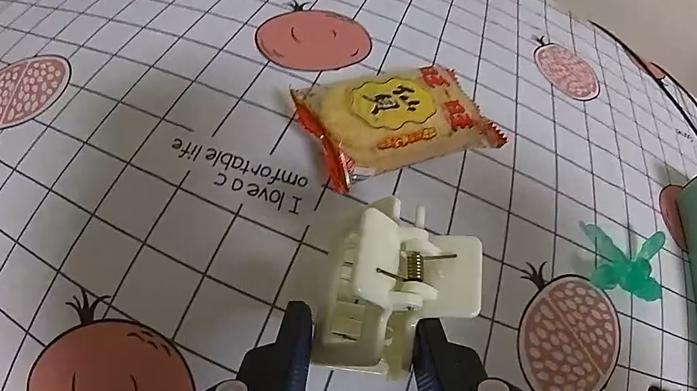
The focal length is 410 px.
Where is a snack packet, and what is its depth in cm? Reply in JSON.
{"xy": [375, 123], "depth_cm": 16.6}
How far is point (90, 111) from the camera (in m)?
0.169
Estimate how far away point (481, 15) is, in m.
0.283
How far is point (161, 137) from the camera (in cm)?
17.0
